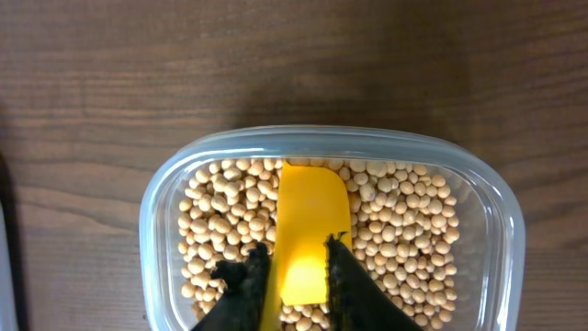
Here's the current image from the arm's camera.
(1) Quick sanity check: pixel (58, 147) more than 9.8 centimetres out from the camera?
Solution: Yes.
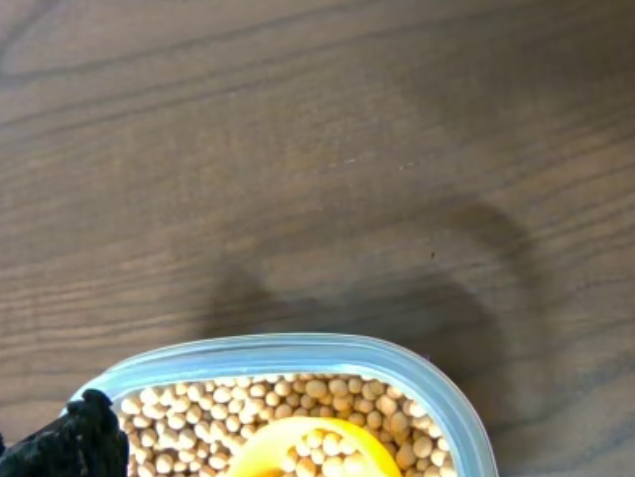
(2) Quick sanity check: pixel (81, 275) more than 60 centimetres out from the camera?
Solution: No.
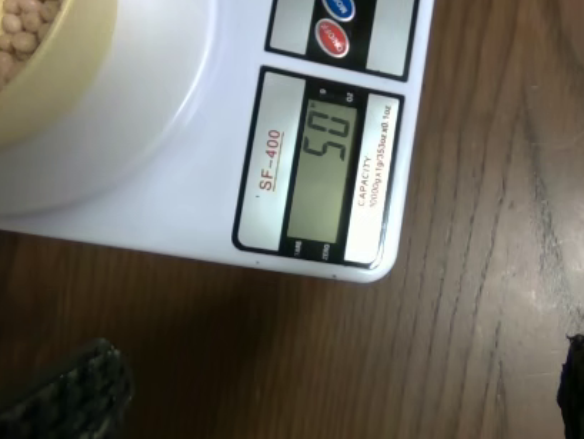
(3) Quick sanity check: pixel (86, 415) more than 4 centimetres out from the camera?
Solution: Yes.
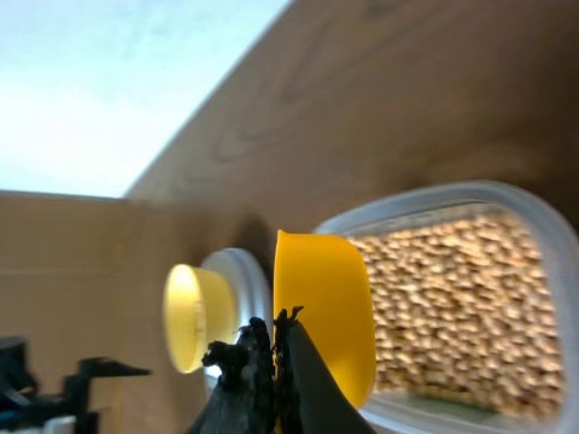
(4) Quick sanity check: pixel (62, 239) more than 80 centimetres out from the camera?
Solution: Yes.
